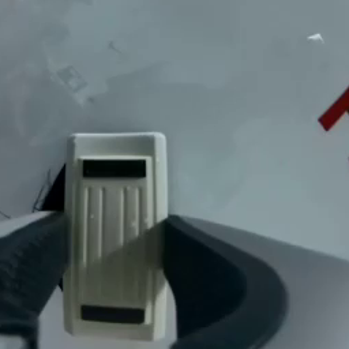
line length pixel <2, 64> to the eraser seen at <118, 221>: 8 inches
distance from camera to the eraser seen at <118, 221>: 4 inches
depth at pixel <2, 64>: 6 inches
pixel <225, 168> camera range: 6 inches
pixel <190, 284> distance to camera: 3 inches
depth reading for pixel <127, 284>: 4 inches
